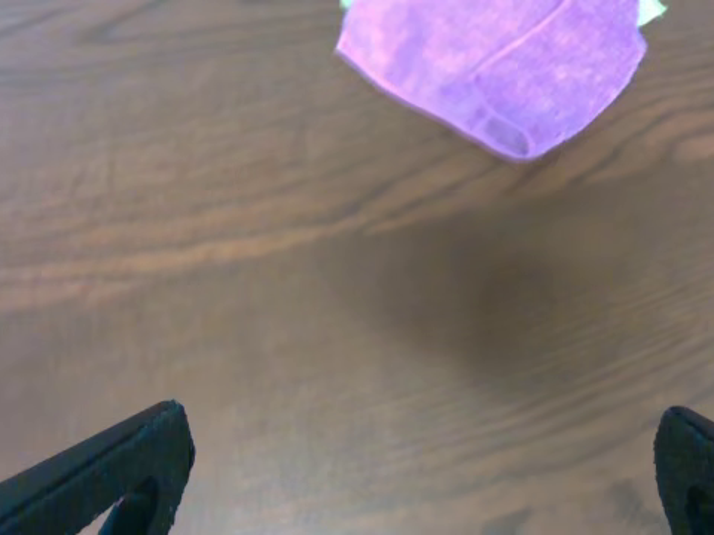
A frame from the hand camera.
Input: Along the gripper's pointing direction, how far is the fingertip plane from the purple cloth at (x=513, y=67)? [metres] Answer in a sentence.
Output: To be level with the purple cloth at (x=513, y=67), the gripper must still advance 0.319 m.
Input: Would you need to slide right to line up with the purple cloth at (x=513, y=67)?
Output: Yes.
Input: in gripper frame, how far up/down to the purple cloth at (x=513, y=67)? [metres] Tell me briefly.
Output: Go 0.057 m up.
